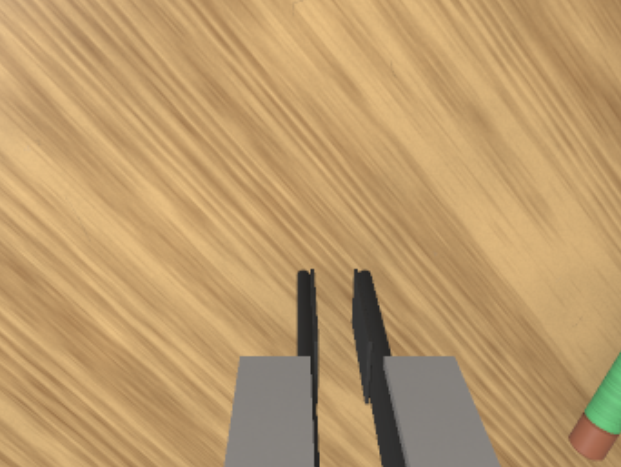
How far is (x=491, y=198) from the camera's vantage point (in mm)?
159

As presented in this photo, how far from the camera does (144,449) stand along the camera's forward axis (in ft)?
0.610

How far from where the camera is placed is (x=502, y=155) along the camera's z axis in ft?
0.508

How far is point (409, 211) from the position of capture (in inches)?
6.28

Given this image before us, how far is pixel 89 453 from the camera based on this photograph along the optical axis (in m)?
0.186

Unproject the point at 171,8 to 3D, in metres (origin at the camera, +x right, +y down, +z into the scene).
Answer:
(-0.033, -0.054, 0.137)

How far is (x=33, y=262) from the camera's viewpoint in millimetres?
160

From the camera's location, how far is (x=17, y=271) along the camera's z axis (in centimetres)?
16.1

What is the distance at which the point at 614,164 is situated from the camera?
15.7 cm

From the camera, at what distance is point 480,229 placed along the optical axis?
0.533 feet
